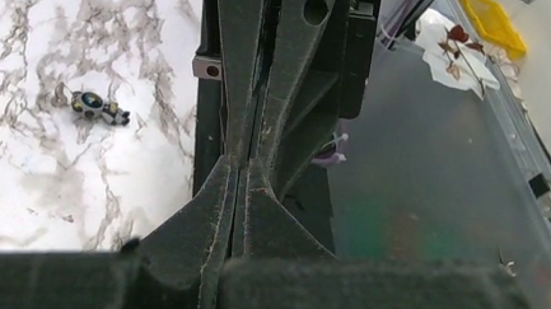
> Moving forward 40 cm, would the gripper's fingertips go farther than the tiny dark key at (97, 107)? Return a boolean.
true
> Determine whether the tiny dark key at (97, 107) must be displaced right or left in the image frame to align with the gripper.
right
